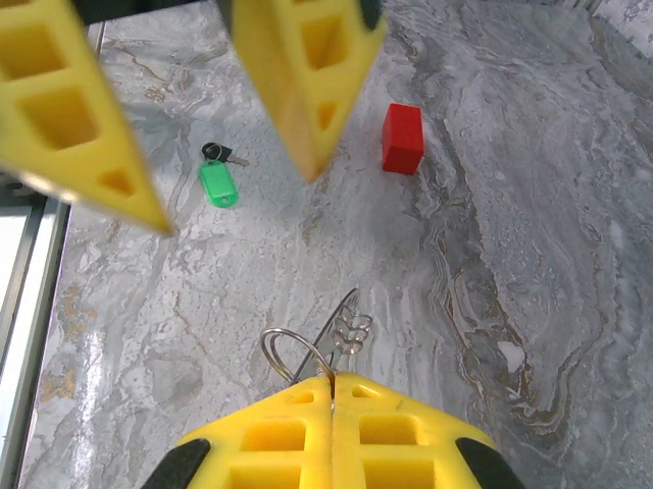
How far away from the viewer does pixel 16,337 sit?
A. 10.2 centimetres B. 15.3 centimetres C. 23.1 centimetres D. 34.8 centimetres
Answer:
C. 23.1 centimetres
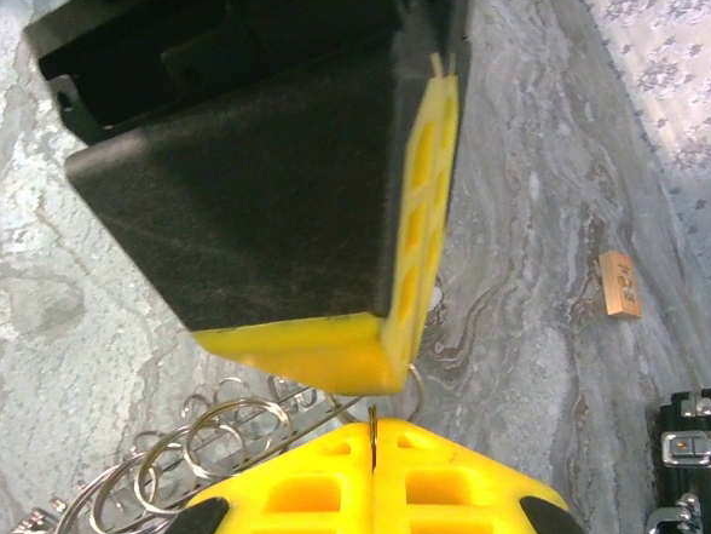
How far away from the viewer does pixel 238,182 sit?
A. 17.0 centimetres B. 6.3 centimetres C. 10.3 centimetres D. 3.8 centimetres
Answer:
B. 6.3 centimetres
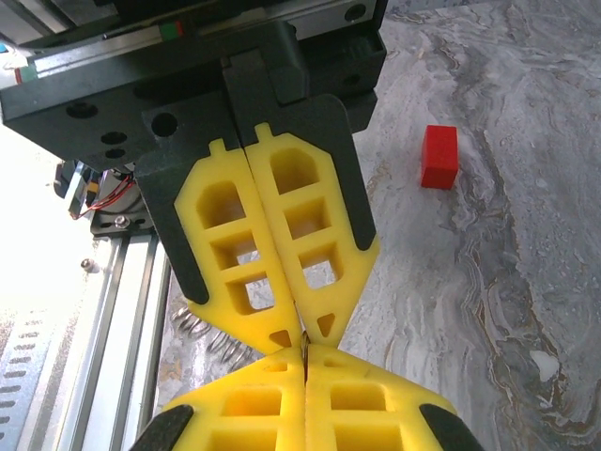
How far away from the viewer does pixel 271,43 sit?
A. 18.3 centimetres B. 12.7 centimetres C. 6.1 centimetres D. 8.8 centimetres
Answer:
D. 8.8 centimetres
